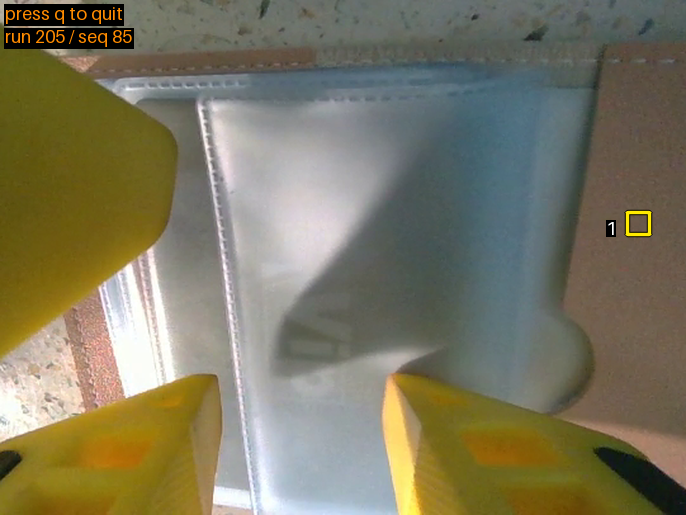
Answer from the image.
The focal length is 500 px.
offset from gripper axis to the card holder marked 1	5.5 centimetres to the right; 3.5 centimetres up
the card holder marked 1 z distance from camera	8.1 centimetres
